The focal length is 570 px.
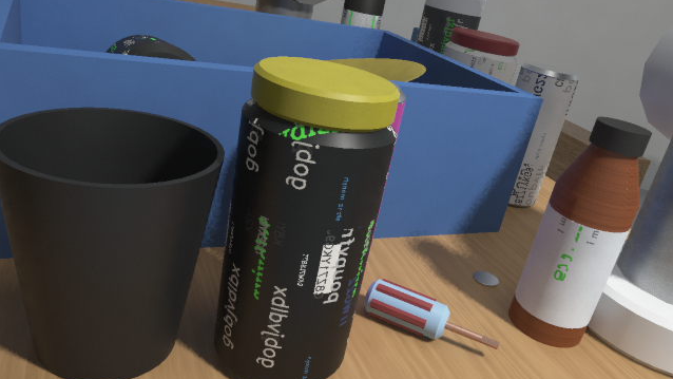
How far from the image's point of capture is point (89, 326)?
0.782 ft

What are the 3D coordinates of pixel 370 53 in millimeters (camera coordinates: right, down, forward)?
(39, -154, 643)

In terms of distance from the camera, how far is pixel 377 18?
839 mm

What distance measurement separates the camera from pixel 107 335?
243 mm

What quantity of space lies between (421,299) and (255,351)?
11.1 cm

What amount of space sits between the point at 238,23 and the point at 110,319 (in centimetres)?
39.8

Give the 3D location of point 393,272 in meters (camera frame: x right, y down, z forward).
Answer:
(0.040, 0.058, 0.394)

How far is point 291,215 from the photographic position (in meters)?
0.231

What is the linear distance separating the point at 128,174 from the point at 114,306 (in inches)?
3.16

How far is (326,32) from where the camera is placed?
611 mm

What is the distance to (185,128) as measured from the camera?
28.1 centimetres

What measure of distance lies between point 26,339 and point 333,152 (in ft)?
0.584

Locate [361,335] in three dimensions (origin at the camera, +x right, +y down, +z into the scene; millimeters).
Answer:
(14, 83, 323)

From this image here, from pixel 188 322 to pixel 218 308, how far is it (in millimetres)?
40

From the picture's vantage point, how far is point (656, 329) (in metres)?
0.334

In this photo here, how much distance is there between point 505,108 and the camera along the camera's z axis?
432 mm

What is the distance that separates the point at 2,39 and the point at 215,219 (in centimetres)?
15.5

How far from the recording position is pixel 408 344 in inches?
12.72
